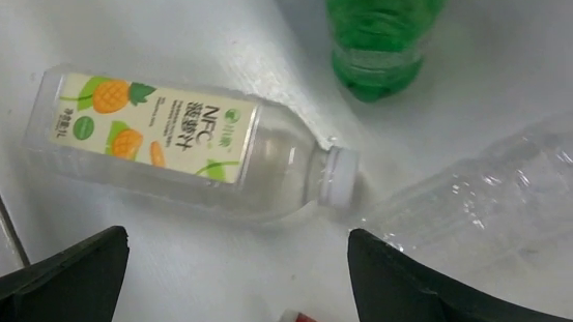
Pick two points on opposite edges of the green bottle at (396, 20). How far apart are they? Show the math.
Real span ≈ 5.4 cm
Opposite edges: (327, 20), (435, 20)
Span in the image = 435 - 327 = 108 px
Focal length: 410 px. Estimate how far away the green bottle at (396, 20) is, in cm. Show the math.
Depth = focal length · real span / span in the image = 410 · 5.4 / 108 = 20.5 cm
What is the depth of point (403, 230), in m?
0.29
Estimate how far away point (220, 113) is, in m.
0.25
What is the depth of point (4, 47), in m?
0.40
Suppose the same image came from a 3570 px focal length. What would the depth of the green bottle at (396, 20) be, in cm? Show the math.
Depth = focal length · real span / span in the image = 3570 · 5.4 / 108 = 178.5 cm
